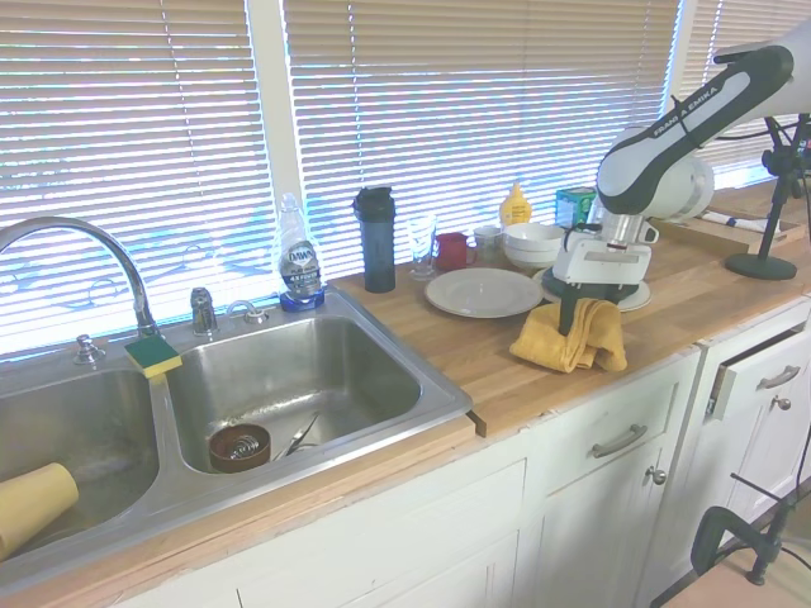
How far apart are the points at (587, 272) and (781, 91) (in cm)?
35.1
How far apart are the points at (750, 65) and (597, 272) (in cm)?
35.9
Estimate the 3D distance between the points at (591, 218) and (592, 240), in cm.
4.8
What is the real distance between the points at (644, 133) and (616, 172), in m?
0.06
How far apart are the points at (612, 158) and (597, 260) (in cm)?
19.2
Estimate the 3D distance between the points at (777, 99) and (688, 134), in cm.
8.9
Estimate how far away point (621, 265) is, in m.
0.86
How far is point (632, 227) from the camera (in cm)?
80.5
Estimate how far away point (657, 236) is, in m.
0.86
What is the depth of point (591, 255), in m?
0.82
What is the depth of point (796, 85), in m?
0.55
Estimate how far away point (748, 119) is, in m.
0.58
